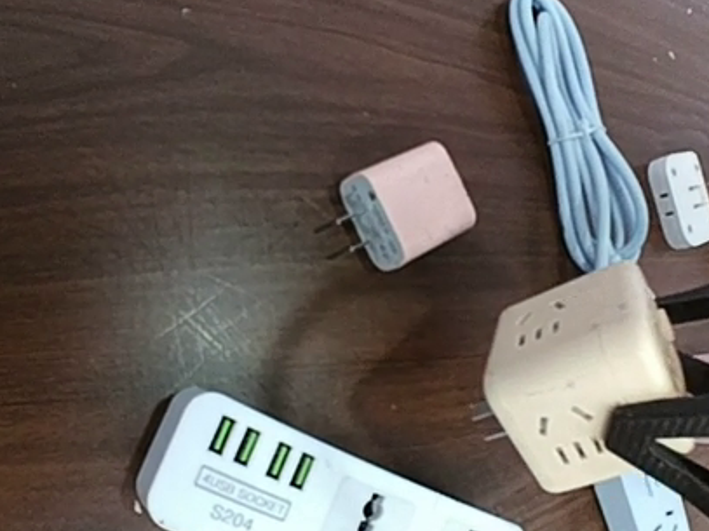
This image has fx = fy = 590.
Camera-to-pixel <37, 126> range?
199 mm
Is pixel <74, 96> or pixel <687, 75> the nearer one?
Pixel <74, 96>
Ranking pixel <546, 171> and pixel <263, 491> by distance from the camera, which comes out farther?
Pixel <546, 171>
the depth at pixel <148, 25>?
225 mm
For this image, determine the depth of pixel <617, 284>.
178 mm
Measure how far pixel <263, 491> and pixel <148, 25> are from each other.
190 mm
